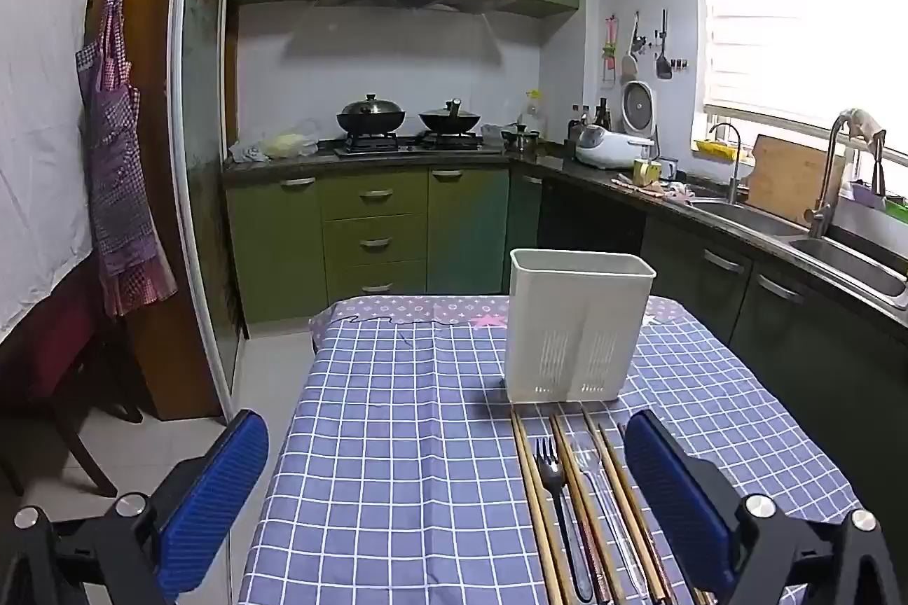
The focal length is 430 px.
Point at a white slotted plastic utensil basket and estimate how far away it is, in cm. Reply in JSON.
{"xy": [579, 306], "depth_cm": 40.4}
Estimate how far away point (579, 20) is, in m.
1.90
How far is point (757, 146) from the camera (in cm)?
121.8
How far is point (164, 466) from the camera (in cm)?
113.1
